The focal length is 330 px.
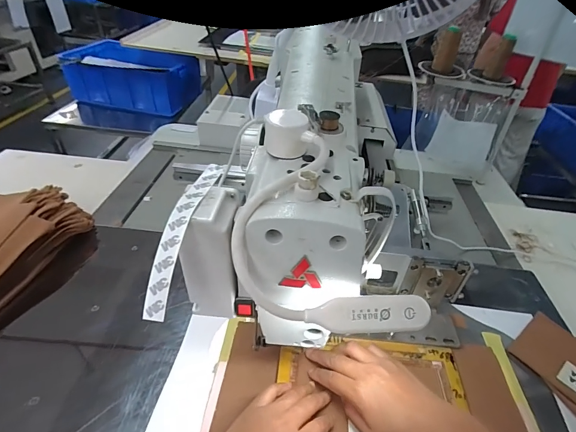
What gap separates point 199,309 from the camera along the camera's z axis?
0.333 meters

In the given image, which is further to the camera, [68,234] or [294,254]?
[68,234]

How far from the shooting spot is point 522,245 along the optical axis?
2.149 ft

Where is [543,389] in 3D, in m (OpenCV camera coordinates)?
(0.329, 0.223, 0.404)

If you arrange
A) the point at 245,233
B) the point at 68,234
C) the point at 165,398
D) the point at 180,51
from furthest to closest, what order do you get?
the point at 180,51 > the point at 68,234 > the point at 165,398 > the point at 245,233

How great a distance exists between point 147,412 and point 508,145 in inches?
87.51

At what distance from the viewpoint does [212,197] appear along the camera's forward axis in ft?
0.912

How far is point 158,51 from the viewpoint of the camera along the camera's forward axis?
63.20 inches

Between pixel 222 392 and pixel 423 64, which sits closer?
pixel 222 392

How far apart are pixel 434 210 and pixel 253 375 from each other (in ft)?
1.498

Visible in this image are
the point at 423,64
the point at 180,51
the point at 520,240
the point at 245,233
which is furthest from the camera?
the point at 180,51

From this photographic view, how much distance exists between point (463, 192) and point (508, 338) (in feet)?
1.530

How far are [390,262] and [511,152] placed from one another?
6.381 feet

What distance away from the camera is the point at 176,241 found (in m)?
0.251

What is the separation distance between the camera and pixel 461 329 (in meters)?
0.468

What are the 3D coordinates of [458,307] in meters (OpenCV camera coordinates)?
(0.271, 0.146, 0.508)

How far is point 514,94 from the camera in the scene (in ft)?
2.883

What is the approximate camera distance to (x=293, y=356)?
0.428 meters

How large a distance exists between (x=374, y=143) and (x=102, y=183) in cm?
61.3

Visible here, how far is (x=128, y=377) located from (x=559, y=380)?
0.547m

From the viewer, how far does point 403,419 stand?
12.26 inches

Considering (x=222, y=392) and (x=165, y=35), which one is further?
(x=165, y=35)

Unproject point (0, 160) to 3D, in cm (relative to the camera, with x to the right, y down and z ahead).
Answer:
(-61.7, -12.1, 77.3)
